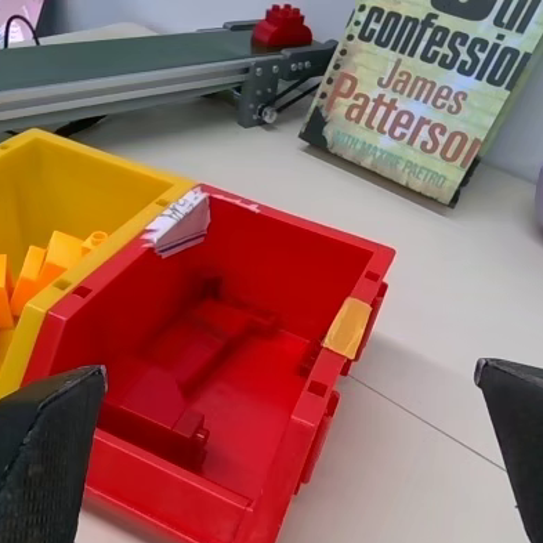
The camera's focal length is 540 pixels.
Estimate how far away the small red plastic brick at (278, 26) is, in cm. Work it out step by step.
True span ≈ 5.6 cm
Edges: (257, 26), (306, 26)
Apparent span = 306 - 257 = 49 px
Distance from the camera = focal length * true span / apparent span = 540 * 5.6 / 49 = 61.7 cm
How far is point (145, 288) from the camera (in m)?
0.280
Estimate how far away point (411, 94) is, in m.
0.510
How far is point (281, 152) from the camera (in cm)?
56.6
